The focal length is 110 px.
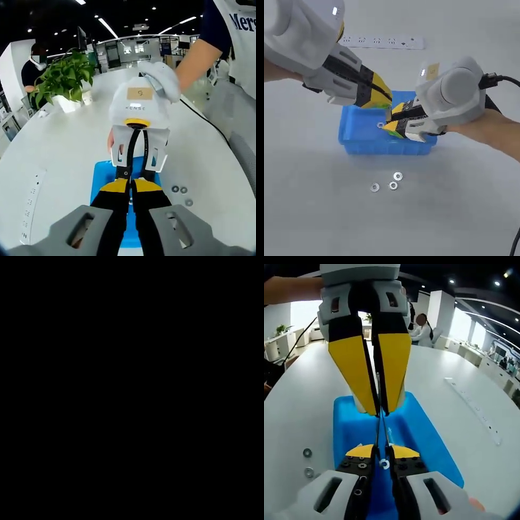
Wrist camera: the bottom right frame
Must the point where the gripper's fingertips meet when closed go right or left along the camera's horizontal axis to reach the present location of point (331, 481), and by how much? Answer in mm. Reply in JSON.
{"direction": "left", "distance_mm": 28}

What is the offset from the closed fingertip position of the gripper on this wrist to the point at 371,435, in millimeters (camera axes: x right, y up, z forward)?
(-25, -3, 42)

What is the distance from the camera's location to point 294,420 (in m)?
0.15

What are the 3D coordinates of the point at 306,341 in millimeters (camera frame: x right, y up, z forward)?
(-2879, 1761, 2793)

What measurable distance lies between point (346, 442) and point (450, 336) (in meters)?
4.75

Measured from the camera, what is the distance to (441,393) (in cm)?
29.8

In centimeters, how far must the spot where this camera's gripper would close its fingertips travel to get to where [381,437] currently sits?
4.3

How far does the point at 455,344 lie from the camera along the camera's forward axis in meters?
2.50

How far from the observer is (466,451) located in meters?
0.16

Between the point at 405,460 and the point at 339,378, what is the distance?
26.8cm

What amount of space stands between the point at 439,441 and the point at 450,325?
4647 millimetres

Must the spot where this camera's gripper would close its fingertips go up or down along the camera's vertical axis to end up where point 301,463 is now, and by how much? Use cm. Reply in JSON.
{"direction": "down", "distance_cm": 3.8}

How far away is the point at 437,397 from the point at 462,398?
102mm

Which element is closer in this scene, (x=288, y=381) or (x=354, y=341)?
(x=354, y=341)

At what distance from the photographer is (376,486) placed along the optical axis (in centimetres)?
10.3

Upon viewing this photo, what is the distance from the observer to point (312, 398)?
0.20 meters

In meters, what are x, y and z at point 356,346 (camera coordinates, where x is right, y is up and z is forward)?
(-0.020, 0.027, 0.059)

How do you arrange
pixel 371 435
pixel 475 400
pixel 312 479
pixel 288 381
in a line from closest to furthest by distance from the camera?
pixel 312 479
pixel 371 435
pixel 288 381
pixel 475 400

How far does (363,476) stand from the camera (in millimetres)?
54

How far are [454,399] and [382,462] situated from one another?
0.26 m

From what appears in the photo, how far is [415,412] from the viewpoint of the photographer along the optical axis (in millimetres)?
169

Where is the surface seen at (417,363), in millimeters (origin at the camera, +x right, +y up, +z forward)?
(107, 115, 447)

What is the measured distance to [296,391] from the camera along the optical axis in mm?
208

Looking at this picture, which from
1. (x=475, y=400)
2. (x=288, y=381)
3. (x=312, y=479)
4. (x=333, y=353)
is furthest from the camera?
(x=475, y=400)

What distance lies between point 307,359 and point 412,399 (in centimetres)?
44.4

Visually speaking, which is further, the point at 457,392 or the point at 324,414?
the point at 457,392

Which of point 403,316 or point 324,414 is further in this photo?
point 324,414
